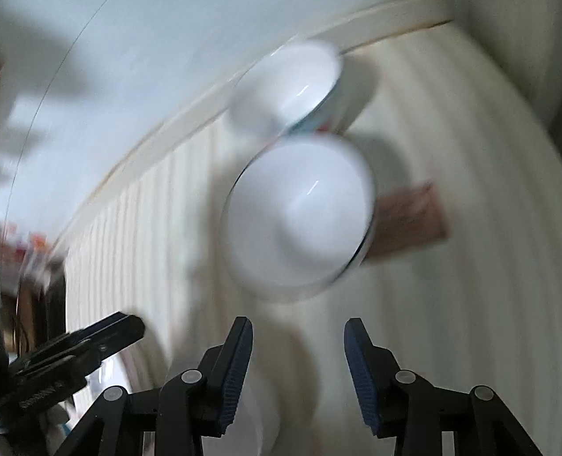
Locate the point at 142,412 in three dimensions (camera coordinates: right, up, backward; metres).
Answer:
(-0.042, -0.053, -0.059)

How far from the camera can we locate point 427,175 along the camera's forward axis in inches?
7.37

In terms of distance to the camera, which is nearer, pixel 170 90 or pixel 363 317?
pixel 363 317

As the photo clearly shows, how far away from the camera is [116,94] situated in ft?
0.877

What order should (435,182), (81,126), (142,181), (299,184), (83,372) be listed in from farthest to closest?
(142,181)
(81,126)
(299,184)
(435,182)
(83,372)

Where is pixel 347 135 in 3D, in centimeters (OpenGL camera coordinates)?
(5.9, 8.5, -23.3)

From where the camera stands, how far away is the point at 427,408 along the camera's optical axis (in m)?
0.053

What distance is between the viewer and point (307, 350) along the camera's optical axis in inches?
7.91

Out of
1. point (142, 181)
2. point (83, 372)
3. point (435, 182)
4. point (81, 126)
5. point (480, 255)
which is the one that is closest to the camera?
point (83, 372)

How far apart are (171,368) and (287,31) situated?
0.389 metres

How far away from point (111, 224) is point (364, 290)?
462 millimetres

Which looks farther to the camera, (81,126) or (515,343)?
(81,126)

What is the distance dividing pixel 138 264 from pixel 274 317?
0.244 metres

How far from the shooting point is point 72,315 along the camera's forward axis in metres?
0.500

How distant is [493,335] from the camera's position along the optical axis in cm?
13.2

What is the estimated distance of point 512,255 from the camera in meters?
0.139

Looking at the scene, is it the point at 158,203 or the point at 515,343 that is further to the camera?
the point at 158,203

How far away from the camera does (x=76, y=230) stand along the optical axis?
522 millimetres

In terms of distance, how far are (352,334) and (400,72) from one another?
0.821ft

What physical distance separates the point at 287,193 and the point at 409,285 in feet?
0.415

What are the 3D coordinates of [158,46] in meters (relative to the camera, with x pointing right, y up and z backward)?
(-0.135, 0.201, -0.226)

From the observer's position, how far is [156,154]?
37.9 centimetres

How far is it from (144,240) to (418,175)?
35.3 centimetres
